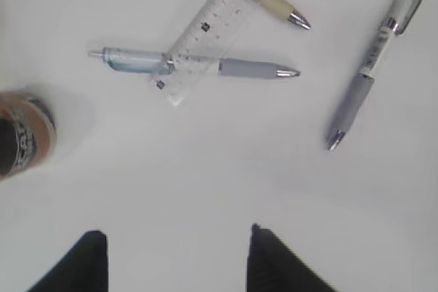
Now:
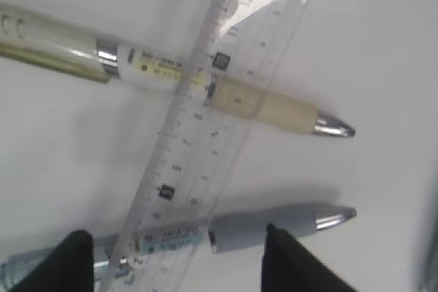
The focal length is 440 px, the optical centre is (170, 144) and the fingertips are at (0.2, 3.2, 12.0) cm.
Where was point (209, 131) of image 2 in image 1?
[237, 0]
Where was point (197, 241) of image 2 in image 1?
[212, 61]
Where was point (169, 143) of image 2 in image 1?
[215, 0]
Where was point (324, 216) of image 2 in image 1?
[282, 70]
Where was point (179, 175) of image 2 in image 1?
[214, 19]
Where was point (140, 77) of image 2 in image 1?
out of view
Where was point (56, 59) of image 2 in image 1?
out of view
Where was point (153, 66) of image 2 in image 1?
out of view
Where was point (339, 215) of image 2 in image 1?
[290, 71]
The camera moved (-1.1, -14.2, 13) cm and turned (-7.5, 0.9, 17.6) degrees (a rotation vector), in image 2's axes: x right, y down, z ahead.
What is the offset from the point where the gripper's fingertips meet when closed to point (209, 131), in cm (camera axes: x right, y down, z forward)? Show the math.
Match in image 1: (237, 0)
Lens distortion: small
Corrected for the turn = (237, 0) rotated by (7.5, -0.9, -17.6) degrees = (175, -79)
Parallax in y = -79 - 131 = -210 px
Pixels from centre = -79 - 144 = -223 px
Depth = (focal length * move down - pixels from centre * move ahead) / parallax = (440 * (-14.2) - (-223) * 13) / (-210) = (-6248 - (-2899)) / (-210) = -3349 / (-210) = 15.9 cm
Right of the camera = (x - centre x) * depth / focal length = (209 - 170) * 15.9 / 440 = 1.4 cm
Down from the camera = (y - centre y) * depth / focal length = (131 - 144) * 15.9 / 440 = -0.5 cm
From the fingertips = (right, down, depth) - fingertips = (1.4, -0.5, 15.9) - (0.2, 3.2, 12.0) = (1.2, -3.7, 3.9) cm
Between the fingers? no
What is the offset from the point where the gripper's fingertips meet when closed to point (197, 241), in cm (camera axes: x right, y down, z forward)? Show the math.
Match in image 1: (212, 61)
Lens distortion: small
Corrected for the turn = (212, 61) rotated by (7.5, -0.9, -17.6) degrees = (170, -8)
Parallax in y = -8 - 241 = -249 px
Pixels from centre = -8 - 144 = -152 px
Depth = (focal length * move down - pixels from centre * move ahead) / parallax = (440 * (-14.2) - (-152) * 13) / (-249) = (-6248 - (-1976)) / (-249) = -4272 / (-249) = 17.2 cm
Right of the camera = (x - centre x) * depth / focal length = (197 - 170) * 17.2 / 440 = 1.1 cm
Down from the camera = (y - centre y) * depth / focal length = (241 - 144) * 17.2 / 440 = 3.8 cm
From the fingertips = (right, down, depth) - fingertips = (1.1, 3.8, 17.2) - (0.2, 3.2, 12.0) = (0.9, 0.6, 5.2) cm
Between the fingers? no
